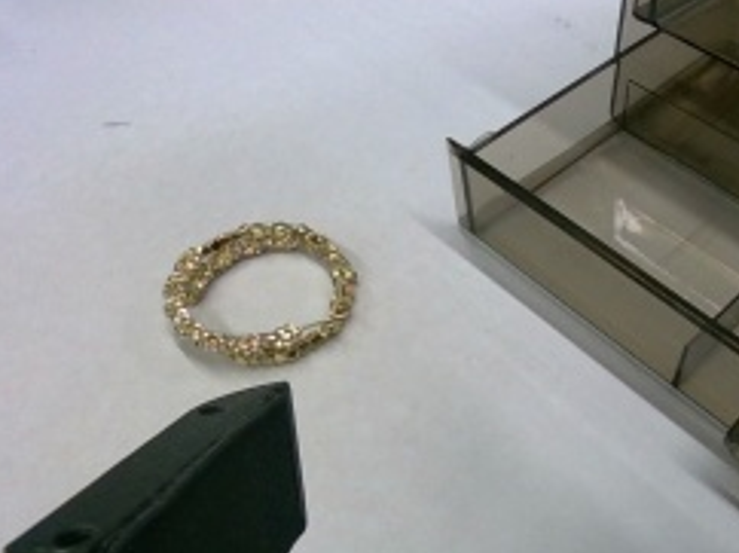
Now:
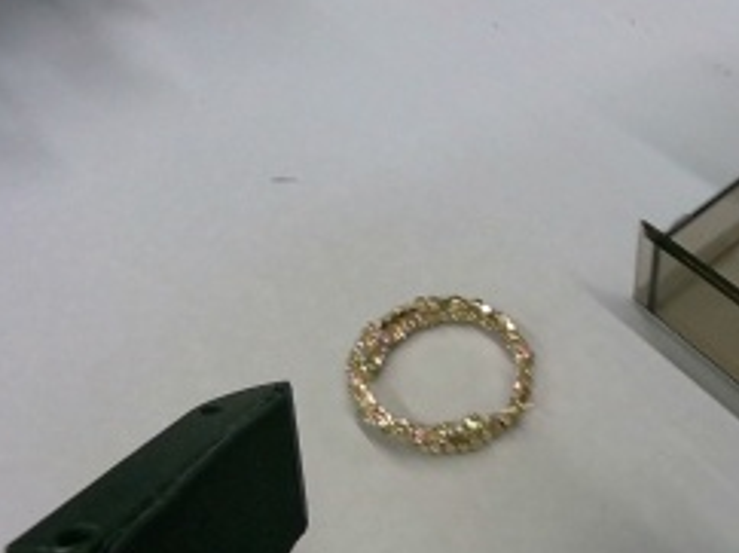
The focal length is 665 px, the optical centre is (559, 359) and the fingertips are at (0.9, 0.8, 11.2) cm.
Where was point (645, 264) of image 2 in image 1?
[459, 184]
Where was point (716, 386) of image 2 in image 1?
[532, 298]
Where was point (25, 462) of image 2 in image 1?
out of view
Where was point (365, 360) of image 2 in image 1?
[183, 282]
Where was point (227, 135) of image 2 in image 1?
[59, 84]
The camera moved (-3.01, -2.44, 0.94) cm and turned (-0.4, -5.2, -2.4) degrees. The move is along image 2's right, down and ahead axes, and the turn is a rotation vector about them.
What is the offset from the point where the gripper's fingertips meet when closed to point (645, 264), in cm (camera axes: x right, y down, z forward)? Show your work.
In image 1: (459, 184)
Lens distortion: small
With the camera's turn undone = (459, 184) rotated by (0.4, 5.2, 2.4) degrees = (527, 178)
Shift in x = 527 - 645 = -118 px
Pixels from centre = 527 - 559 = -32 px
Depth = (focal length · move right - pixels from centre · move ahead) / shift = (665 · (-3.01) - (-32) · 0.94) / (-118) = (-2001.65 - (-30.08)) / (-118) = -1971.57 / (-118) = 16.7 cm
Right of the camera = (x - centre x) · depth / focal length = (645 - 559) · 16.7 / 665 = 2.2 cm
Down from the camera = (y - centre y) · depth / focal length = (264 - 359) · 16.7 / 665 = -2.4 cm
From the fingertips = (right, down, depth) - fingertips = (2.2, -2.4, 16.7) - (0.9, 0.8, 11.2) = (1.3, -3.2, 5.5) cm
Between the fingers? no
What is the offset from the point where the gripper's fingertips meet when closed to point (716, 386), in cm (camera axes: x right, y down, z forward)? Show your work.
In image 1: (532, 298)
Lens distortion: small
With the camera's turn undone = (532, 298) rotated by (0.4, 5.2, 2.4) degrees = (595, 293)
Shift in x = 595 - 716 = -121 px
Pixels from centre = 595 - 559 = 36 px
Depth = (focal length · move right - pixels from centre · move ahead) / shift = (665 · (-3.01) - 36 · 0.94) / (-121) = (-2001.65 - 33.84) / (-121) = -2035.49 / (-121) = 16.8 cm
Right of the camera = (x - centre x) · depth / focal length = (716 - 559) · 16.8 / 665 = 4.0 cm
Down from the camera = (y - centre y) · depth / focal length = (386 - 359) · 16.8 / 665 = 0.7 cm
From the fingertips = (right, down, depth) - fingertips = (4.0, 0.7, 16.8) - (0.9, 0.8, 11.2) = (3.1, -0.1, 5.6) cm
Between the fingers? no
